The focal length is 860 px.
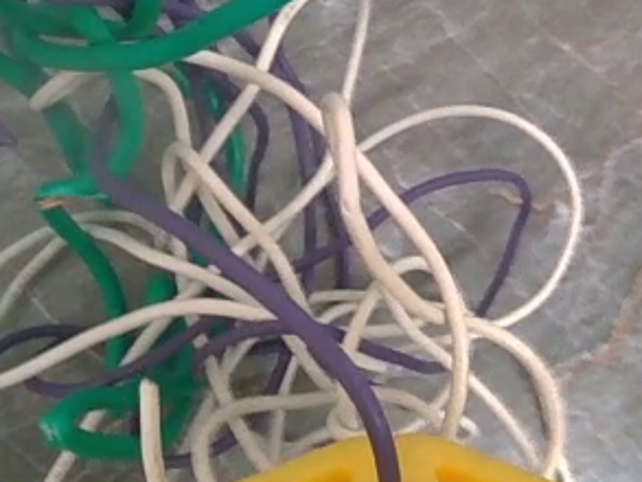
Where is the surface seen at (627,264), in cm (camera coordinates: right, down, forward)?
(5.9, 0.4, 16.4)

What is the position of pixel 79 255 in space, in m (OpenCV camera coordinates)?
(-0.039, 0.002, 0.145)

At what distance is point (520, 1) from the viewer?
16.4 centimetres

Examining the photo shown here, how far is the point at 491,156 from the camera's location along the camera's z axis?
0.527ft

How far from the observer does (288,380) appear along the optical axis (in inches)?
5.76

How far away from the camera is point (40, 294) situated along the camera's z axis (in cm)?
14.6

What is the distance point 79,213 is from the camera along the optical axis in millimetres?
143

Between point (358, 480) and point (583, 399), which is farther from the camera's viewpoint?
point (583, 399)

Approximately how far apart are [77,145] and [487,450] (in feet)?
0.292

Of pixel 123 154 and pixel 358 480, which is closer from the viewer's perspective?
pixel 358 480

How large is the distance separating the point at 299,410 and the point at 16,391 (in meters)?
0.045

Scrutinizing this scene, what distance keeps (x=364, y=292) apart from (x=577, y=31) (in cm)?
6.8

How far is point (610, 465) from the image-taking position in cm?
16.0

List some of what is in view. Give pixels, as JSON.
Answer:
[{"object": "cables", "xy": [196, 226]}]

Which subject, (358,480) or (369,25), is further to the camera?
(369,25)

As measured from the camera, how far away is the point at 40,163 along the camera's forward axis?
0.147 meters

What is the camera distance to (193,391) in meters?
0.139

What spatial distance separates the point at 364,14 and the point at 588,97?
0.047 meters
